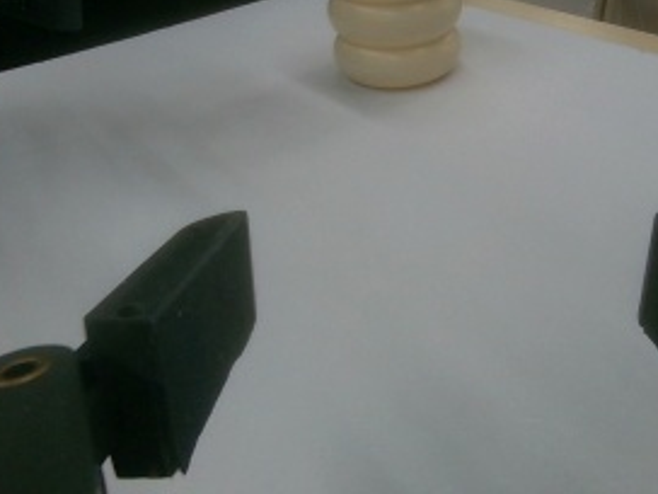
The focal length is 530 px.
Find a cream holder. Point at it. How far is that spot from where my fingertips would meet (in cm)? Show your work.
Where the fingertips would meet: pixel (440, 233), depth ≈ 11.2 cm
Cream holder: pixel (397, 3), depth ≈ 36.8 cm
Ahead = object depth - fingertip depth = 36.8 - 11.2 = 25.6 cm
Right of the fingertips ≈ -0.9 cm
Down from the fingertips ≈ -14.6 cm
Straight-line distance = √(ahead² + right² + down²) = √(25.6² + (-0.9)² + (-14.6)²) = 29.5 cm
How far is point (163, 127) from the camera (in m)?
0.38
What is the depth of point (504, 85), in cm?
40.4
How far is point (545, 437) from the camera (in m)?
0.19
